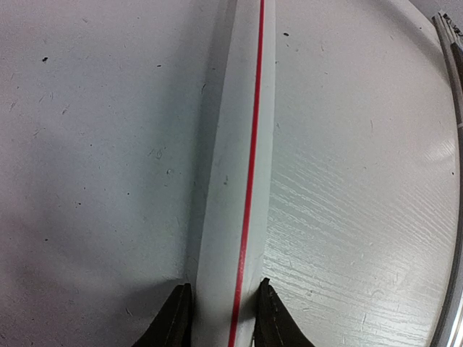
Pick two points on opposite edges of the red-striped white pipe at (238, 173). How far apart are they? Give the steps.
Physical span ≈ 2.8 cm
Opposite edges: (211, 170), (270, 178)
Span in the image = √((270 - 211)² + (178 - 170)²) = 60 px
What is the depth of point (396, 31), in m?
0.21
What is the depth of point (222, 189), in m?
0.10
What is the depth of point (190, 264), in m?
0.10
